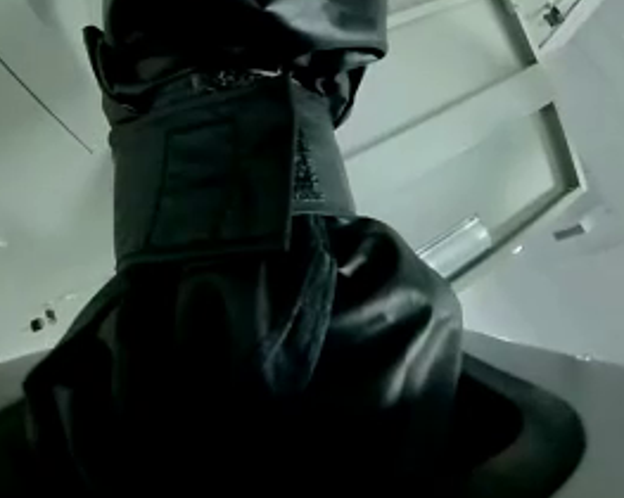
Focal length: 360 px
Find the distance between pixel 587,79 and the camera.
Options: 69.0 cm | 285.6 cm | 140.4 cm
140.4 cm
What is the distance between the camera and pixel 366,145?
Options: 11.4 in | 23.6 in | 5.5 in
11.4 in
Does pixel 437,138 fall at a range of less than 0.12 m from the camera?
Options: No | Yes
No
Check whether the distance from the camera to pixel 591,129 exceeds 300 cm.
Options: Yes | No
No
